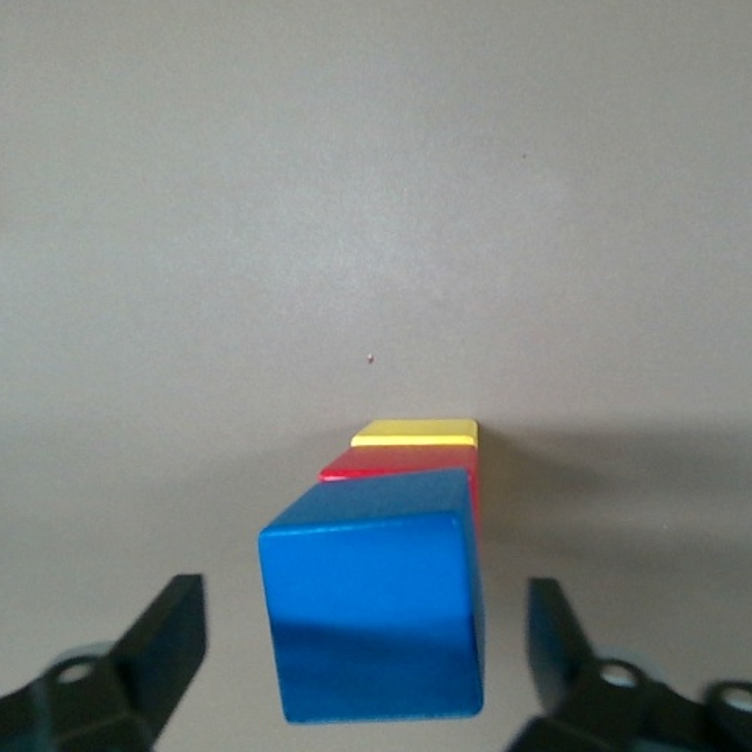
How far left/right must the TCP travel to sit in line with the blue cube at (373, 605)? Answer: 0.2 centimetres to the right.
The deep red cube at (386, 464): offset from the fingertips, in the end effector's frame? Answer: 0.3 centimetres to the right; 2.9 centimetres up; 3.3 centimetres forward.
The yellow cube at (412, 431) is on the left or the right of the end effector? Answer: Right.
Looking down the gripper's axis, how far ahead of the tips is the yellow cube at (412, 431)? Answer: About 8.9 centimetres.
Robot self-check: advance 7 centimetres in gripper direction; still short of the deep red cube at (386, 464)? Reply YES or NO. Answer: NO.
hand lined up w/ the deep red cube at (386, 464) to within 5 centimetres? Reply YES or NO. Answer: YES.
